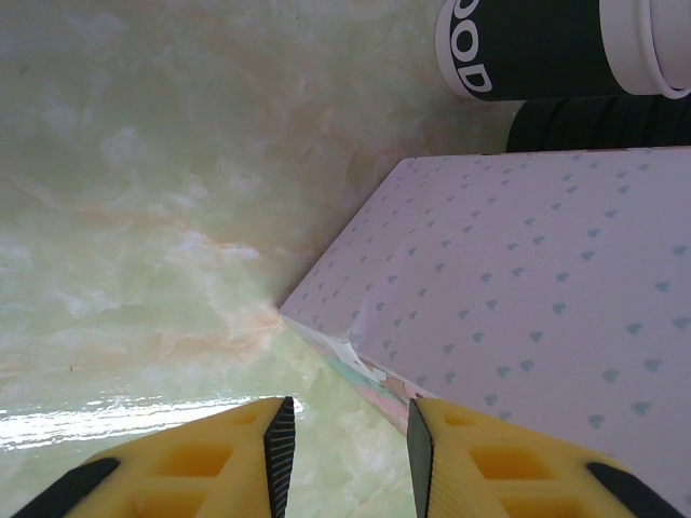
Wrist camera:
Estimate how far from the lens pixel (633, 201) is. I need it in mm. ~128 millimetres
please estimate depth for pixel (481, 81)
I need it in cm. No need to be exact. ~23 centimetres
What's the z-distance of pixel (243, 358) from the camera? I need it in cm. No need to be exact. ~20 centimetres
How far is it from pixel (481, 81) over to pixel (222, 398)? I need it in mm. ~211 millimetres
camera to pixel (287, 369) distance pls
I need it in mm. ~215 millimetres
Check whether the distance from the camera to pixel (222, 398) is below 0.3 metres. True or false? true
